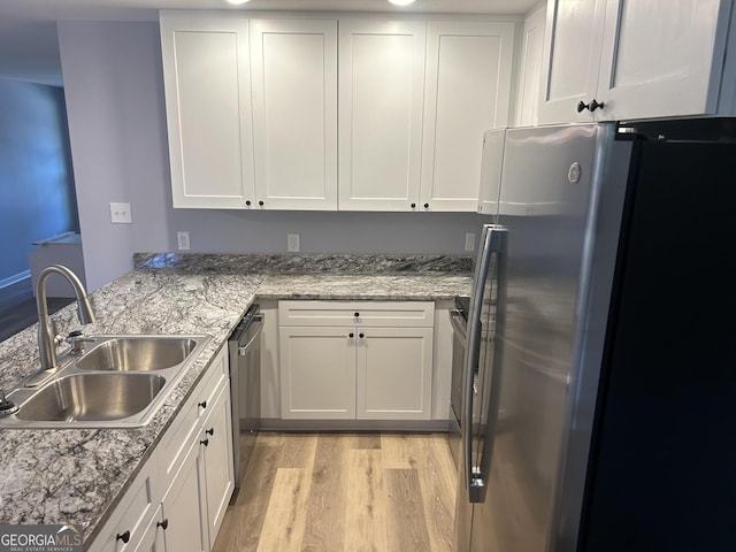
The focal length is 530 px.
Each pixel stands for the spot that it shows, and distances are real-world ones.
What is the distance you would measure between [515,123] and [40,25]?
274 centimetres

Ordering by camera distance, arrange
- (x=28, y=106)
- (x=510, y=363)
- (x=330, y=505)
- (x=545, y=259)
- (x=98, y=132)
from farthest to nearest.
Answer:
(x=28, y=106)
(x=98, y=132)
(x=330, y=505)
(x=510, y=363)
(x=545, y=259)

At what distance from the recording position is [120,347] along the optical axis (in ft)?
6.67

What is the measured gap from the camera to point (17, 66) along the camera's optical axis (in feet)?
15.6

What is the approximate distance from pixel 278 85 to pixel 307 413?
1776 millimetres

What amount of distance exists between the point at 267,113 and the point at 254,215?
0.67 m

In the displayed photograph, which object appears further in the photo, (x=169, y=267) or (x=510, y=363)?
(x=169, y=267)

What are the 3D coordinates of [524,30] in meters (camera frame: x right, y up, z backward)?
(0.80, 1.24, -2.69)

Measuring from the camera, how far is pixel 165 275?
3.09 metres

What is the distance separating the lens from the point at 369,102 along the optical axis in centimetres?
278

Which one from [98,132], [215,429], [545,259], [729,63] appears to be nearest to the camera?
[729,63]

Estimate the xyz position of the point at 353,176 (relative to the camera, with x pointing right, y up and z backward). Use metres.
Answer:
(-0.08, 0.54, -2.87)

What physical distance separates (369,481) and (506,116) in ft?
6.57

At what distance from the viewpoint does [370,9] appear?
2654mm

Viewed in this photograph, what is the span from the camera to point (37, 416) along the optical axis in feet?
5.18

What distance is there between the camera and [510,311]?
1.32 metres

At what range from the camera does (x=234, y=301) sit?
259 centimetres

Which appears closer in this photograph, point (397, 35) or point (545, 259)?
point (545, 259)

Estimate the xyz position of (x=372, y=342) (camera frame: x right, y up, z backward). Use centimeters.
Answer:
(2, -36, -290)

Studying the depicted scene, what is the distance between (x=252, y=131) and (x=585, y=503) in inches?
93.3

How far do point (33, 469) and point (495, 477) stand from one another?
1.13m

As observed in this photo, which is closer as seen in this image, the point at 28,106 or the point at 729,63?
the point at 729,63

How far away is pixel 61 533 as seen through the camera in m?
1.04
